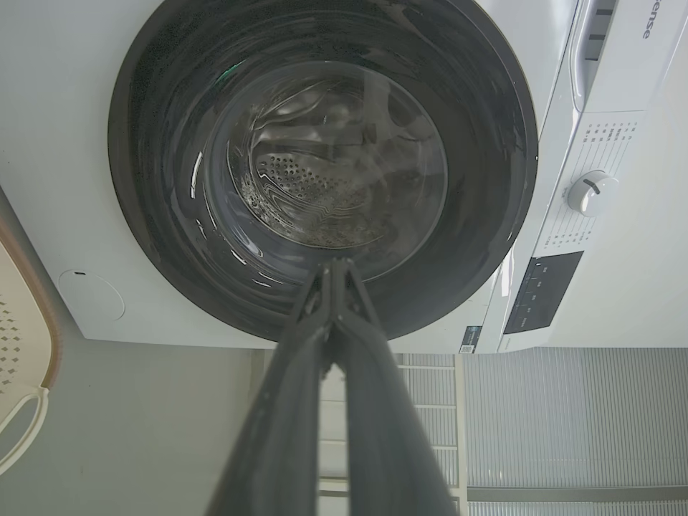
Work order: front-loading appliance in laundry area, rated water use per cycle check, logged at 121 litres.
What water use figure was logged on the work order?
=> The work order logged 121 litres.
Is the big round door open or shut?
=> Shut.
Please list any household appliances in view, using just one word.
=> Washer
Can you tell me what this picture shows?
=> A dark gripper points at the round, dark-rimmed door of a white front-loading washing machine, seen sideways, with part of a pale perforated basket at the left edge.
between the white dial seen at (590, 193) and the dark display panel seen at (541, 291) which is further from camera
=> the dark display panel
